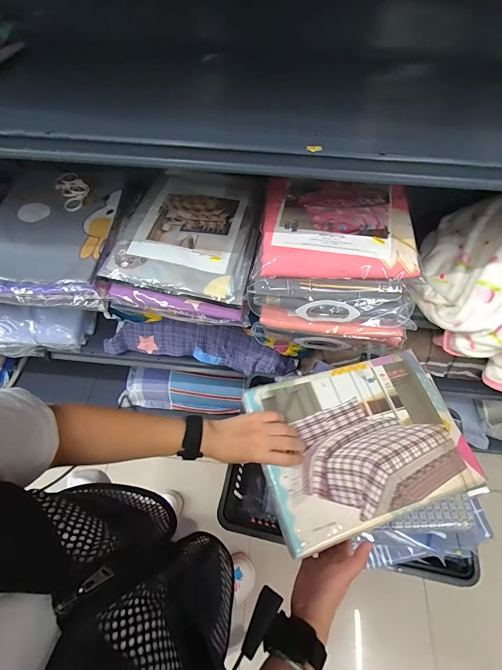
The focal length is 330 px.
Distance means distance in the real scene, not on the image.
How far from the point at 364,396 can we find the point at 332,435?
0.093 metres

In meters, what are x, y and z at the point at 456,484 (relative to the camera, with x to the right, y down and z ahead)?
(0.315, 0.228, 0.506)

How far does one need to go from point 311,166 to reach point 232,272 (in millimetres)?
269

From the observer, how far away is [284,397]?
53.2 centimetres

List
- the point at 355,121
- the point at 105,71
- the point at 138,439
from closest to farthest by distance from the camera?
the point at 138,439, the point at 105,71, the point at 355,121

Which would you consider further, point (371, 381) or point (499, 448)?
point (499, 448)

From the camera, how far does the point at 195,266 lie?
687 millimetres

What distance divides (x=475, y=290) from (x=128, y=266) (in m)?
0.692

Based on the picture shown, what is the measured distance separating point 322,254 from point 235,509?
58.1cm

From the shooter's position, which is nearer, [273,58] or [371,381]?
[371,381]

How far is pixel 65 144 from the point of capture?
48.3 centimetres

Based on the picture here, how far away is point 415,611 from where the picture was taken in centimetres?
110.2

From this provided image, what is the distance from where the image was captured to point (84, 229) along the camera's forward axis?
769 mm

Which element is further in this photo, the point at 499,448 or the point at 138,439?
the point at 499,448

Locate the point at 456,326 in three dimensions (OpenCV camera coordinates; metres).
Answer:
(0.411, -0.019, 0.661)

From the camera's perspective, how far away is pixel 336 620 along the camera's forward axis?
116.1 centimetres

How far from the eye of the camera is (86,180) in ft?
2.873

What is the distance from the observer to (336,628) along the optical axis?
3.742 feet

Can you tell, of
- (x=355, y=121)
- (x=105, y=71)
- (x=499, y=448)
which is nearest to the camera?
(x=105, y=71)

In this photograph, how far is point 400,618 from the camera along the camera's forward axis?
1111 millimetres

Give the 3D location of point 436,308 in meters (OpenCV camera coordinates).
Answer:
(0.401, -0.057, 0.711)

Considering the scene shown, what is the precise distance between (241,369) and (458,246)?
617 mm

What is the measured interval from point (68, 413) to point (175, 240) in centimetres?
43.6
